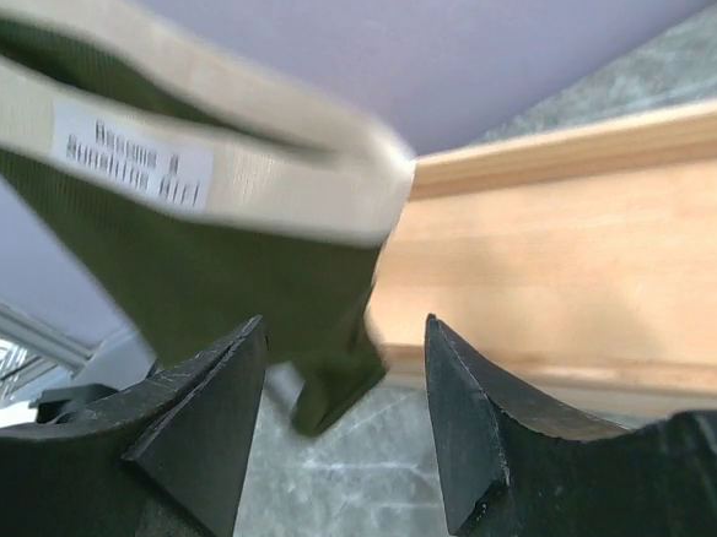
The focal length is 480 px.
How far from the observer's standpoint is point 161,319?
24.6cm

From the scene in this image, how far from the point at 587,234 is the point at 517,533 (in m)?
0.387

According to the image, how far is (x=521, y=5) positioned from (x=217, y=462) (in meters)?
0.544

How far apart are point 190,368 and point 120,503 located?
4.0 centimetres

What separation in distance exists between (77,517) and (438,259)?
1.447 feet

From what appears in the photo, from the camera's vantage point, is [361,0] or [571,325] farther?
[361,0]

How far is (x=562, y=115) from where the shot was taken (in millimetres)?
515

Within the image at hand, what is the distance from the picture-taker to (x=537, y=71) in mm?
544

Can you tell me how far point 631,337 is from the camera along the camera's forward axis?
335 millimetres

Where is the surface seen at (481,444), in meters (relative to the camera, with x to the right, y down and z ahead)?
(0.019, 0.028, 0.076)

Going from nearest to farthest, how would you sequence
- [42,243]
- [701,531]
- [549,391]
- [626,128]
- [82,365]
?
[701,531] < [549,391] < [626,128] < [42,243] < [82,365]

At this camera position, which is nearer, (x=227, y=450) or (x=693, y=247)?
(x=227, y=450)

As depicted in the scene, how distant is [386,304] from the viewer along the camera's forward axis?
48.4 centimetres

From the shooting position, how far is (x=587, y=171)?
17.19 inches

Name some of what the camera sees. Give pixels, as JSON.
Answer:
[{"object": "underwear", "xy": [204, 260]}]

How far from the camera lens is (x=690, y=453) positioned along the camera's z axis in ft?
0.106

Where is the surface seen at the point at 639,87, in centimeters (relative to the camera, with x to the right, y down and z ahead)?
(28.3, -18.2, 48.0)

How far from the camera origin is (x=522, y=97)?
56.3 centimetres
